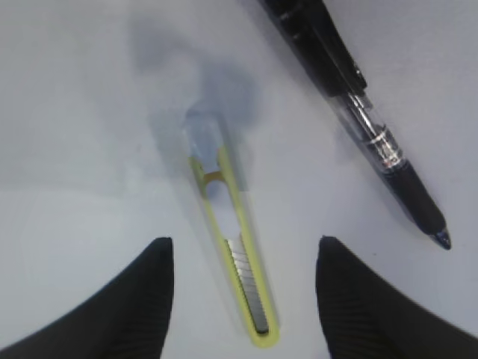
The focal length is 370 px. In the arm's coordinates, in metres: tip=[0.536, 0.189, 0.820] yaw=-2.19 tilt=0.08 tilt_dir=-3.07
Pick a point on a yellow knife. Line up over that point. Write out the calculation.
Yellow knife: pixel (231, 247)
Going straight down, the gripper lands at: (240, 203)
Error right in the picture ~ -0.004 m
Error up in the picture ~ -0.024 m
Picture right, in the arm's axes = (cos(yaw), sin(yaw)) = (cos(-2.19), sin(-2.19)) = (-0.580, -0.814)
Picture up, in the arm's axes = (-sin(yaw), cos(yaw)) = (0.814, -0.580)
Move = error right * picture right + error up * picture up = -0.004 * (-0.580, -0.814) + (-0.024) * (0.814, -0.580) = (-0.017, 0.017) m
New position = tip + move = (0.536, 0.189) + (-0.017, 0.017) = (0.519, 0.206) m
Length of the move = sqrt((-0.017)**2 + 0.017**2) = 0.024 m
Lined up before moving (within 0.02 m)? 0.024 >= 0.02, so no
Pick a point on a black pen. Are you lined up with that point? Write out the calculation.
Black pen: pixel (359, 120)
Going straight down, the gripper lands at: (240, 203)
Error right in the picture ~ 0.045 m
Error up in the picture ~ 0.036 m
Picture right, in the arm's axes = (cos(yaw), sin(yaw)) = (cos(-2.19), sin(-2.19)) = (-0.580, -0.814)
Picture up, in the arm's axes = (-sin(yaw), cos(yaw)) = (0.814, -0.580)
Move = error right * picture right + error up * picture up = 0.045 * (-0.580, -0.814) + 0.036 * (0.814, -0.580) = (0.003, -0.058) m
New position = tip + move = (0.536, 0.189) + (0.003, -0.058) = (0.539, 0.131) m
Length of the move = sqrt(0.003**2 + (-0.058)**2) = 0.058 m
Lined up (within 0.02 m)? 0.058 >= 0.02, so no
